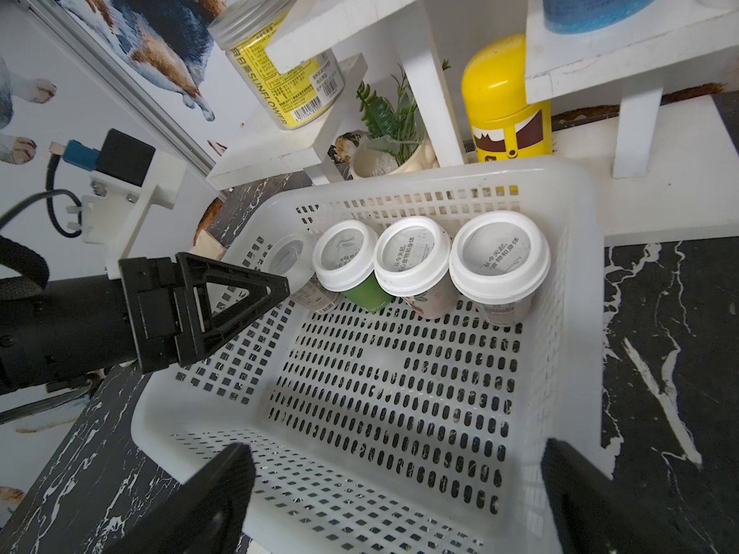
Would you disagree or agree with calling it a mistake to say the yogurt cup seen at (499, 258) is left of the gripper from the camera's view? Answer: agree
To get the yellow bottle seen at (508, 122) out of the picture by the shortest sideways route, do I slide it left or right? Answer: right
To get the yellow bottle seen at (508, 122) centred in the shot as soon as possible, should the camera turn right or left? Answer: right
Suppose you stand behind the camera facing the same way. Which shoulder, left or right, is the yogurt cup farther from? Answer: left
